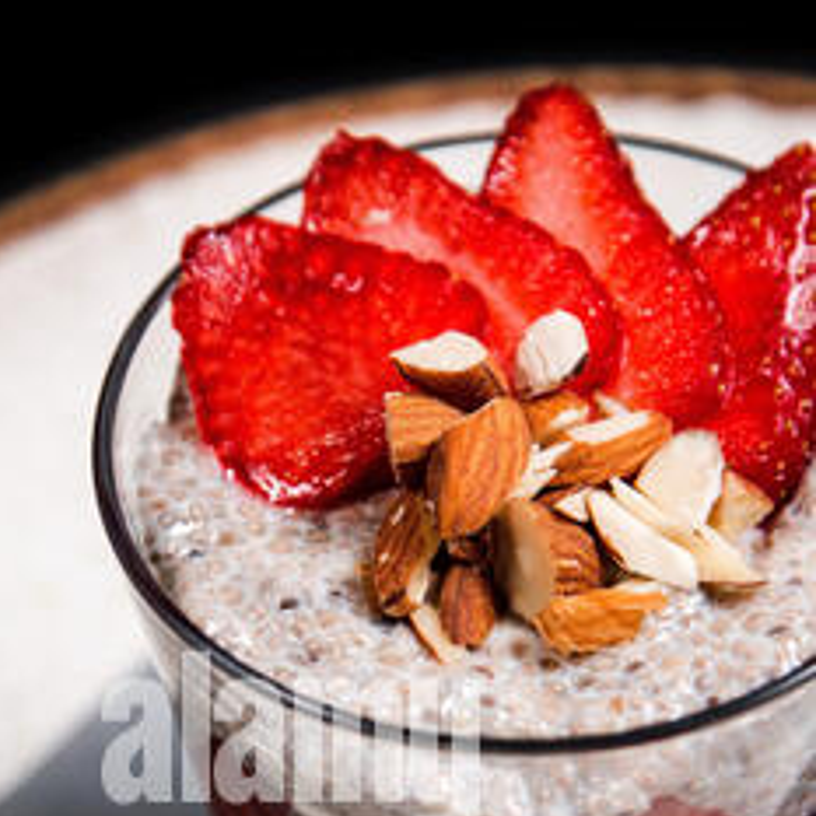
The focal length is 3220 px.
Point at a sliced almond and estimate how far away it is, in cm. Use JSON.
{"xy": [478, 467], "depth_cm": 31.2}
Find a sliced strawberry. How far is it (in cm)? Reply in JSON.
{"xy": [614, 246], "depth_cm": 33.8}
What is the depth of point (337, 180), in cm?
33.8
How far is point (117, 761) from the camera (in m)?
0.413
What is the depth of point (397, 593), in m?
0.313
